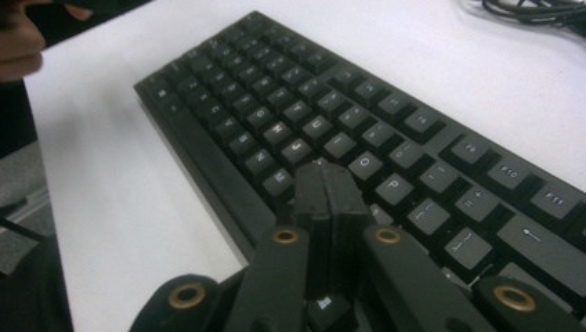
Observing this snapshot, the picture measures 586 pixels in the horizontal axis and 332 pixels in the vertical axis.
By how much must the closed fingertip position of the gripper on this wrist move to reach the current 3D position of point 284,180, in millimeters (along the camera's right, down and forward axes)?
(-13, 1, 44)

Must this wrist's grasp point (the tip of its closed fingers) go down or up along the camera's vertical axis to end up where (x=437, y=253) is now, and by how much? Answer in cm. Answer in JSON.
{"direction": "down", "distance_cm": 2.9}

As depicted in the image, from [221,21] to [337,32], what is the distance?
0.420ft

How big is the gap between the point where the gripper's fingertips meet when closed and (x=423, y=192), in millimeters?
59

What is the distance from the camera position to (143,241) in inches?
6.92

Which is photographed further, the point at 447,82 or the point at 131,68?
the point at 131,68

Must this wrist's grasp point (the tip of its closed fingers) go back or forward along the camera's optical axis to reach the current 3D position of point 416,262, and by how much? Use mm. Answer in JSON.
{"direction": "back", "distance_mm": 53}

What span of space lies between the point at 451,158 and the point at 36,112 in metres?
0.345

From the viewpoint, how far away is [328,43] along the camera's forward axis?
0.831 ft

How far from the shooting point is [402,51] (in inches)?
9.04

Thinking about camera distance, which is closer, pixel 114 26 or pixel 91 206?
pixel 91 206

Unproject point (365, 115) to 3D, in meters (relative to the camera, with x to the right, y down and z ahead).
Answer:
(0.041, -0.028, 0.169)

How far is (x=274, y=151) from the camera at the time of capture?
0.564 ft

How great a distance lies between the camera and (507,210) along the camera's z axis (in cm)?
12.4

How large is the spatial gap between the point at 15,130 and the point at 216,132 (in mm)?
1322

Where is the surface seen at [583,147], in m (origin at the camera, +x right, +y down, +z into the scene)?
(0.153, -0.010, 0.157)

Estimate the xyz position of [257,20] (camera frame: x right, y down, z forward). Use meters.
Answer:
(-0.030, -0.126, 0.258)

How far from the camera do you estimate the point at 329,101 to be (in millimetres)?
181

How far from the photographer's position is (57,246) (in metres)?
0.205

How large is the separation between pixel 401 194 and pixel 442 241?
0.026 metres

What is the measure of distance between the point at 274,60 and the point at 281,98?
0.042 m

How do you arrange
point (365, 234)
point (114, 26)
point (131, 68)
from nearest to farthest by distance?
point (365, 234)
point (131, 68)
point (114, 26)

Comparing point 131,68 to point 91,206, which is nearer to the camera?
point 91,206

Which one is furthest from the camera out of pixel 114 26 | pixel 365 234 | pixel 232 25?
pixel 114 26

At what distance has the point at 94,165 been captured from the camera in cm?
22.1

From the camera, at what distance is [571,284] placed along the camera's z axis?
0.346ft

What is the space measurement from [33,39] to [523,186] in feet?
0.944
